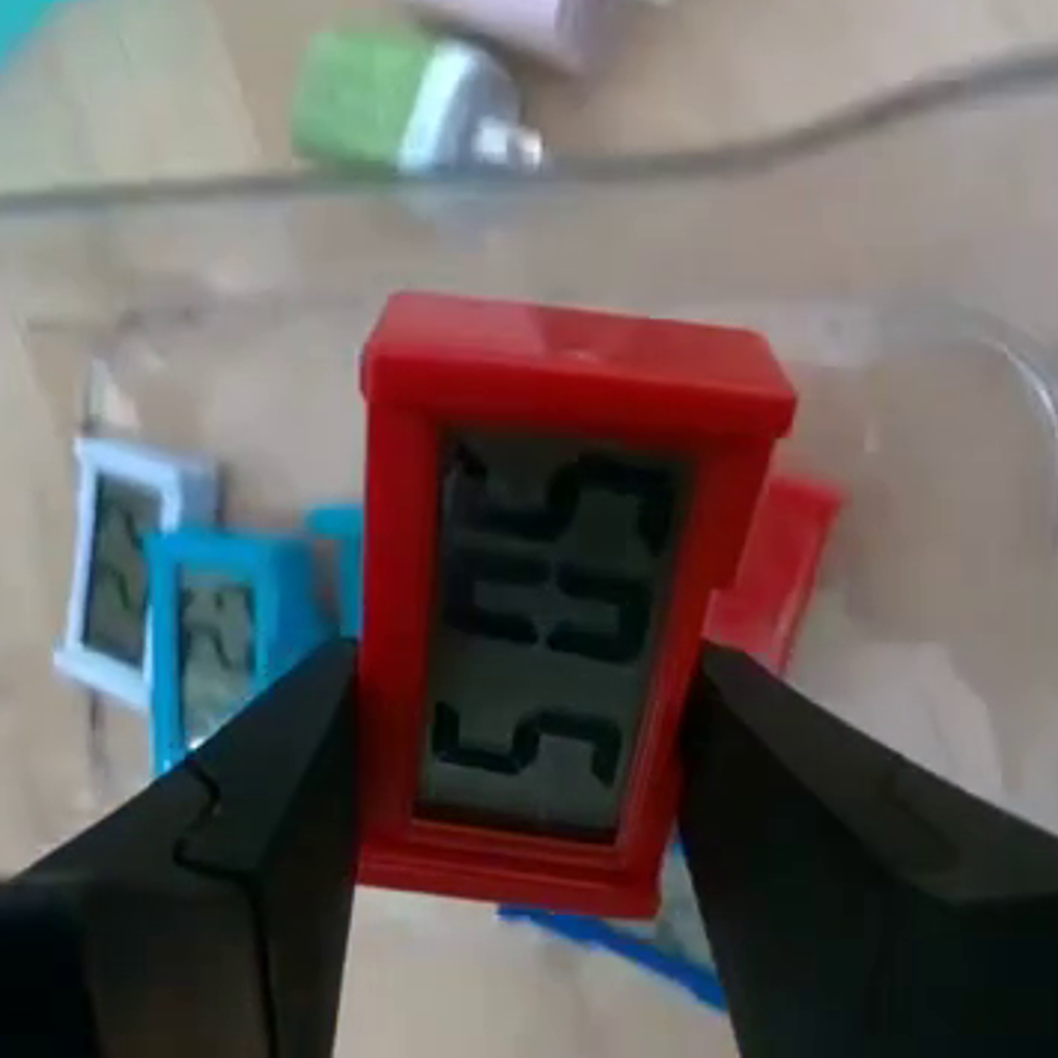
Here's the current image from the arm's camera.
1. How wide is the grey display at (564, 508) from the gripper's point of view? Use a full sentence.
The grey display at (564, 508) has a width of 2.0 cm.
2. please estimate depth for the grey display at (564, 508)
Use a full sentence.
The camera is separated from the grey display at (564, 508) by 7.9 cm.
